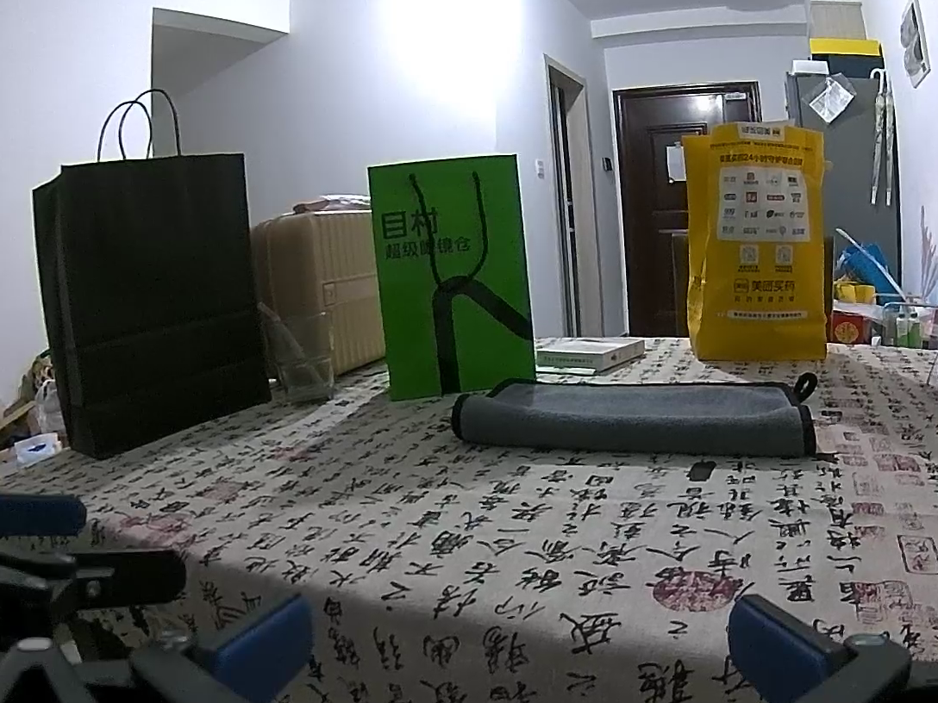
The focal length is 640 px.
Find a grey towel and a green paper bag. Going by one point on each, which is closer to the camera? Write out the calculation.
Grey towel: pixel (709, 419), depth: about 47.7 cm
Green paper bag: pixel (446, 221), depth: about 68.4 cm
Compare the depths: 47.7 < 68.4
Closer: grey towel
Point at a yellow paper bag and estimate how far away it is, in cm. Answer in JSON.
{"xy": [758, 279], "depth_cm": 75.5}
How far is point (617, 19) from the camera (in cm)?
420.6
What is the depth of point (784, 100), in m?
4.152
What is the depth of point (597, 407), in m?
0.600
